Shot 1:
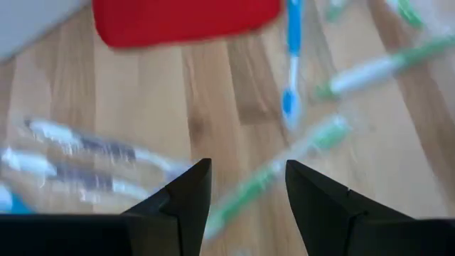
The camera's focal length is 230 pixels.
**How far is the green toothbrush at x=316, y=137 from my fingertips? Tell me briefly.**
Approximately 9 centimeters.

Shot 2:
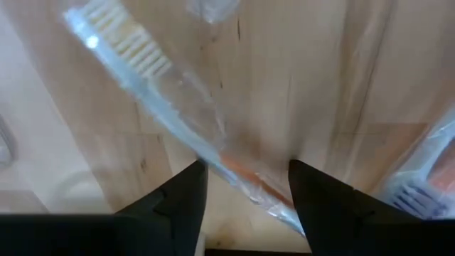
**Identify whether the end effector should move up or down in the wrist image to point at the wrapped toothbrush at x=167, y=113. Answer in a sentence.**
Move the hand up.

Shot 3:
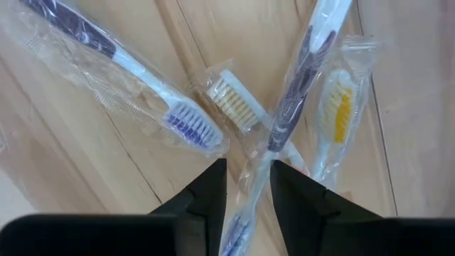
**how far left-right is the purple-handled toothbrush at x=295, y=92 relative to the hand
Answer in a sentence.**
I'd say 2 centimeters to the right.

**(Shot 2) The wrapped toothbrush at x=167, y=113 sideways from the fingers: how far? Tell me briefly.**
Approximately 4 centimeters to the left.

